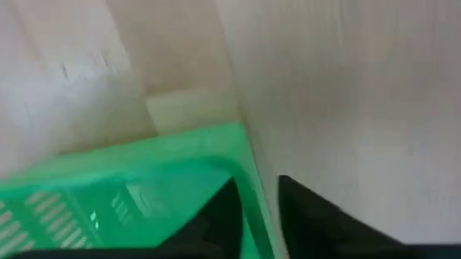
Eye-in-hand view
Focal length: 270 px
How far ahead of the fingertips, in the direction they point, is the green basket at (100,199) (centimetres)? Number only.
4.8
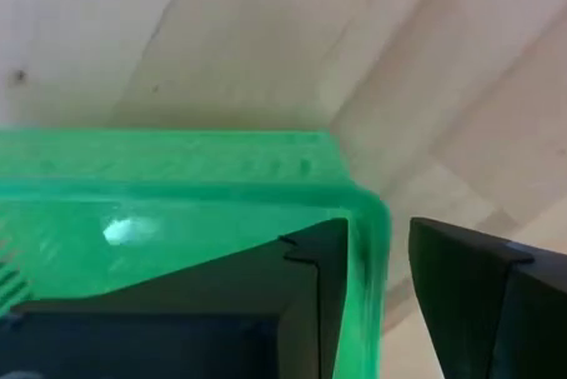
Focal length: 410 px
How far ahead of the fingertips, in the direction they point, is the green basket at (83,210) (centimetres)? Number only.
4.9
